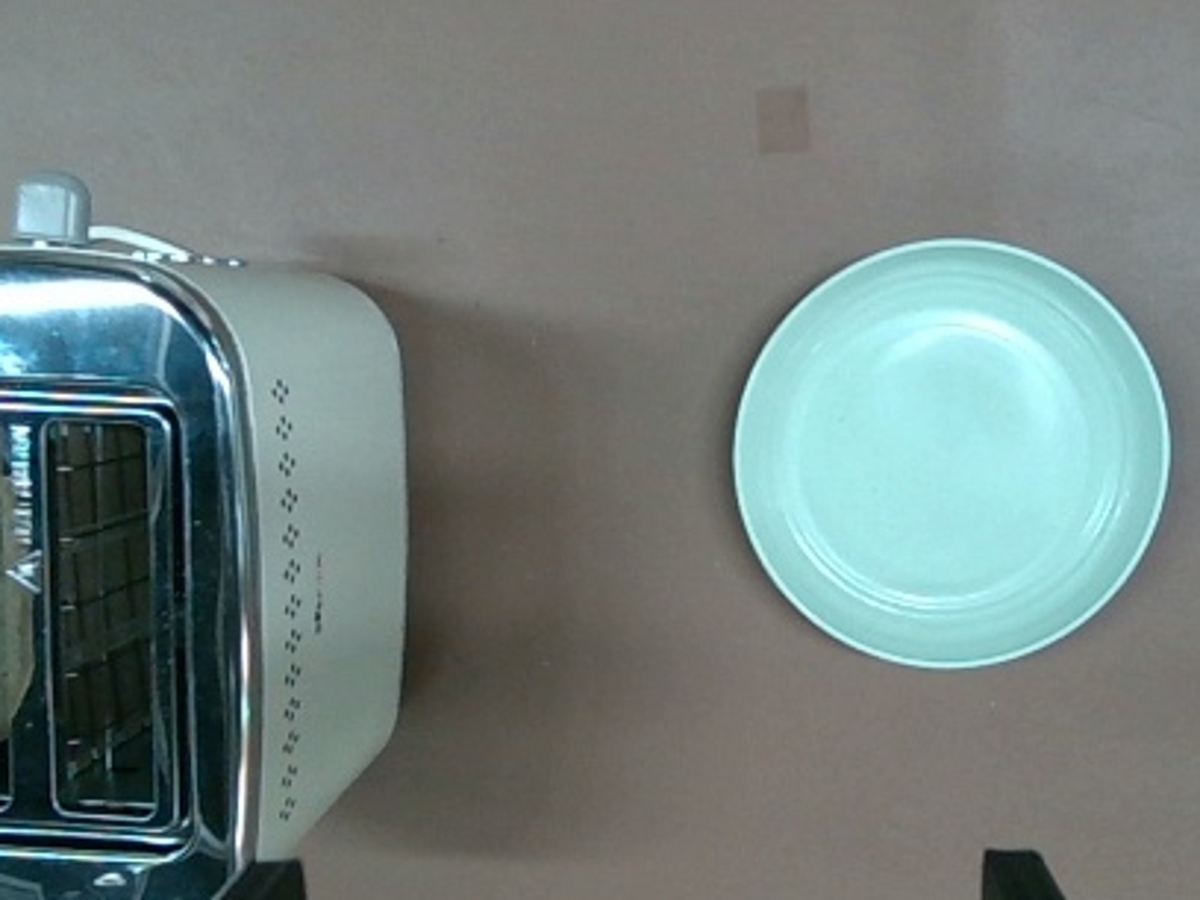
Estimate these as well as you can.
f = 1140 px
Judging by the image, how wide do you think the mint-green plate at (951, 454) is?
About 7.9in across.

Taking depth into account, what's the distance between the mint-green plate at (951, 454) and the toaster at (307, 530)?
They're about 11.4in apart.

camera to the toaster at (307, 530) distance pls
16.8in.

At what distance from the camera does the mint-green plate at (951, 454) appear?
The mint-green plate at (951, 454) sits about 21.4in away.

